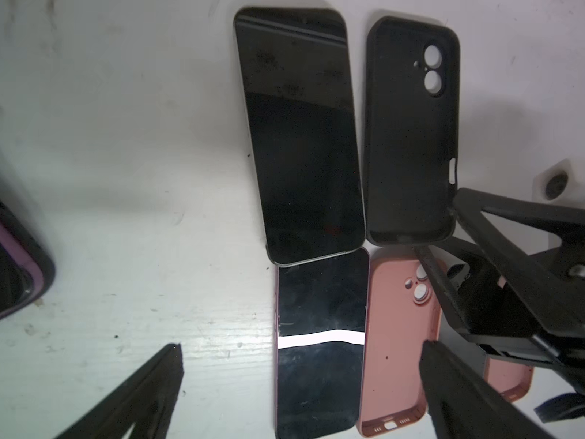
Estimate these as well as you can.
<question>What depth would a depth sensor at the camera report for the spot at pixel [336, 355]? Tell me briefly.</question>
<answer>I'd estimate 0.197 metres.</answer>
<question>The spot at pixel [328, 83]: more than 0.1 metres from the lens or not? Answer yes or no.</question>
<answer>Yes.</answer>
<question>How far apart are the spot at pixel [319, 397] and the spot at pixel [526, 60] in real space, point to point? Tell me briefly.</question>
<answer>Approximately 0.336 metres.</answer>
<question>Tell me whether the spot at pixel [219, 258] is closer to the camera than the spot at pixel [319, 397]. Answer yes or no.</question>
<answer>Yes.</answer>
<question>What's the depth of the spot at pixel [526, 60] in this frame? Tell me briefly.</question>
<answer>Estimated at 0.217 metres.</answer>
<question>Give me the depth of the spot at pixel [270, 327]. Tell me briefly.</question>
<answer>Maybe 0.183 metres.</answer>
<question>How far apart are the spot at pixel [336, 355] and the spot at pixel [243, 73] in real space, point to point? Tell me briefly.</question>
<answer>That's roughly 0.201 metres.</answer>
